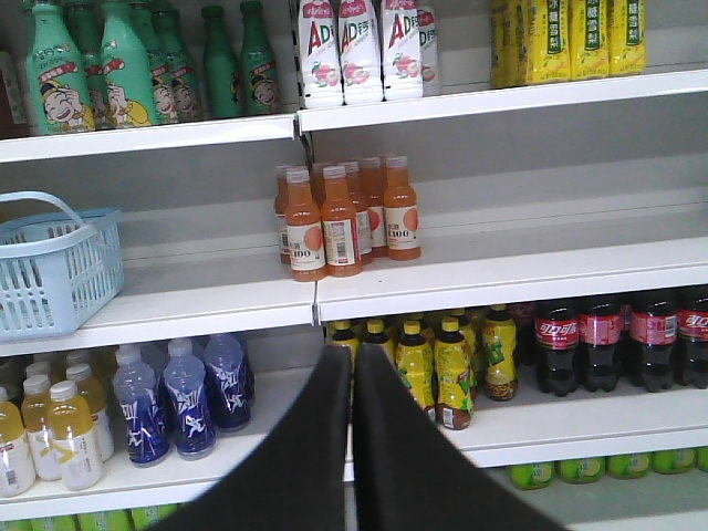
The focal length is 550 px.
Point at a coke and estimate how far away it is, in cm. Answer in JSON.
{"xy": [556, 315], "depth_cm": 104.1}
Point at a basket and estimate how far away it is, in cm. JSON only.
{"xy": [60, 259], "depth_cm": 80.5}
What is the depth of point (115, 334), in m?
0.863
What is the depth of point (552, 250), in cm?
102.3
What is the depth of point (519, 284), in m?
0.877
